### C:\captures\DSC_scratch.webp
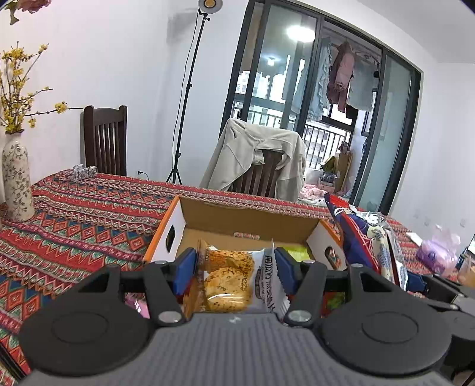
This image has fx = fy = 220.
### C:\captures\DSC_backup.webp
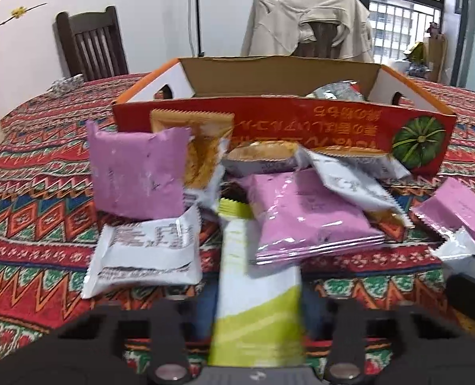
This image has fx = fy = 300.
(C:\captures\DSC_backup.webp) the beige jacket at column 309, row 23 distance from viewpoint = 1.06 metres
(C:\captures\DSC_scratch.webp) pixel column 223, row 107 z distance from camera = 1.86 metres
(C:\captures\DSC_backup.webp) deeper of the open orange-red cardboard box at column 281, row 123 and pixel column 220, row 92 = Pixel column 220, row 92
